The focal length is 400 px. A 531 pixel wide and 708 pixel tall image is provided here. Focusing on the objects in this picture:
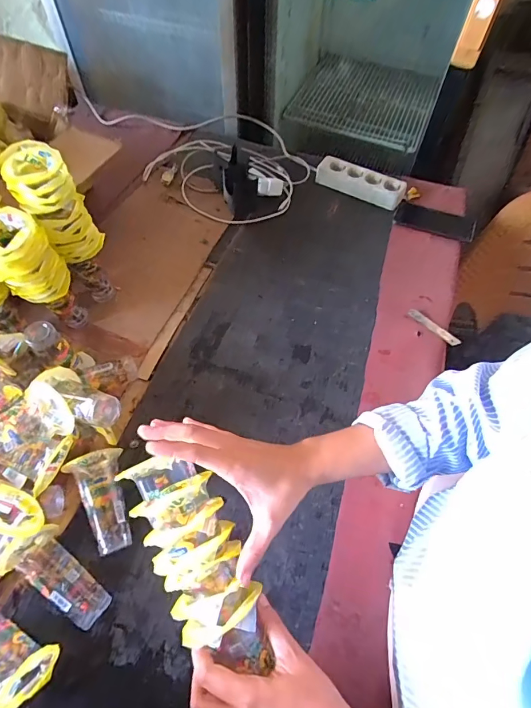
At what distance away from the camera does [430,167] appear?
1.347 metres

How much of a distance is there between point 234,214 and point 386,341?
0.418 meters

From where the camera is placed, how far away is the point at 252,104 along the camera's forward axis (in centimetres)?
102.6

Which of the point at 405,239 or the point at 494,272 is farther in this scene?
the point at 494,272

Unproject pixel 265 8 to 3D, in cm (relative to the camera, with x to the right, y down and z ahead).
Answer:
(-0.1, -71.0, 82.1)

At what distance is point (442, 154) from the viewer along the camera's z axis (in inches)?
51.10

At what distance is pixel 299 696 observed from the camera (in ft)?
0.978

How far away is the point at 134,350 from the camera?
0.664m

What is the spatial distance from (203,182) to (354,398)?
0.602m

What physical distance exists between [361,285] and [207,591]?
0.593 m

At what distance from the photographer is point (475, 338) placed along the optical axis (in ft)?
3.566

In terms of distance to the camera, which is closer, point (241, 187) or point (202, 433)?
point (202, 433)

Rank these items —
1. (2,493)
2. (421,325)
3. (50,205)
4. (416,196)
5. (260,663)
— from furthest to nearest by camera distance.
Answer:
(416,196) → (421,325) → (50,205) → (2,493) → (260,663)

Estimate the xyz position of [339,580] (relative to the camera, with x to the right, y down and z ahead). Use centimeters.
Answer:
(9.2, 28.3, 49.8)

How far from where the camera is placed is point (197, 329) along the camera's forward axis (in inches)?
27.24

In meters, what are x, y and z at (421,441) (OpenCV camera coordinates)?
(0.145, 0.082, 0.373)

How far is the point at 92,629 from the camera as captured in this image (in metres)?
0.460

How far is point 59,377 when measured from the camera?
546 millimetres

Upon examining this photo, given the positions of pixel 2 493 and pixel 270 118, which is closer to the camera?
pixel 2 493

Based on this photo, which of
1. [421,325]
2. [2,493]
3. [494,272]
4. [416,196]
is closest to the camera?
[2,493]

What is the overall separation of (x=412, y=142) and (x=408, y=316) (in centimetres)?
71.0

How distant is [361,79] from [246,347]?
1.264 meters

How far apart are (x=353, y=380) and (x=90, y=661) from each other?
1.637 ft
